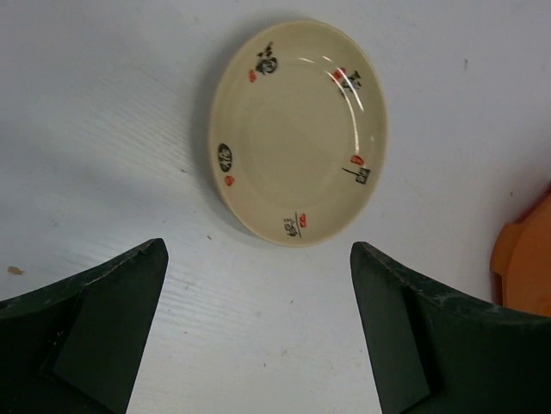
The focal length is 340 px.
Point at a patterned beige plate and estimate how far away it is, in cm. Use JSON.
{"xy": [297, 137], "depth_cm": 24.0}
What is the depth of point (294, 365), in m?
0.288
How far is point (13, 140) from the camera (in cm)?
16.0
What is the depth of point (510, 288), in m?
0.433
